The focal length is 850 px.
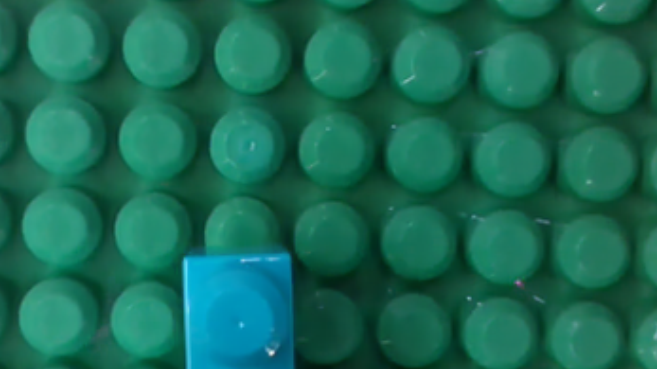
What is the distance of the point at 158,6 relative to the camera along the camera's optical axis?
29.7cm

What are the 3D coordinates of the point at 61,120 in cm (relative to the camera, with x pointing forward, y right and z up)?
(28.7, -9.1, 2.2)

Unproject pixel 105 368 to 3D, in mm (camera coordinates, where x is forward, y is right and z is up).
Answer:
(300, -80, -66)

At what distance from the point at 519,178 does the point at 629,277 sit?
5.9 centimetres

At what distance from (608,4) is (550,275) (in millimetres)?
98

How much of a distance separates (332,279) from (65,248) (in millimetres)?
95

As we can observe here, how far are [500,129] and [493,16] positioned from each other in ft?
0.135

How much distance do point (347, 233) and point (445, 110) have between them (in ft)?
0.189

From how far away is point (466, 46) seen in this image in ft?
1.022

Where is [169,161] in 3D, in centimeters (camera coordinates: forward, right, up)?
(29.3, -5.5, 0.8)

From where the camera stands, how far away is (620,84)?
0.315m

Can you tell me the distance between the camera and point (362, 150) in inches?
11.91

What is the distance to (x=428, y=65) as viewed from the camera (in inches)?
11.95

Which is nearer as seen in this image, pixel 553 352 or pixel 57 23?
pixel 57 23

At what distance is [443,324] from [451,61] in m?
0.093

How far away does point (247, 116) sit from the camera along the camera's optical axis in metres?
0.297

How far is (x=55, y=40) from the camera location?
285 mm

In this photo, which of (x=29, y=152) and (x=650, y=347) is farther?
(x=650, y=347)

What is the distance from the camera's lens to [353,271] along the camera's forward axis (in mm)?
311

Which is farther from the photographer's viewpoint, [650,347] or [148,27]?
[650,347]

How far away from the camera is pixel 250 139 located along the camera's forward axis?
29.7cm
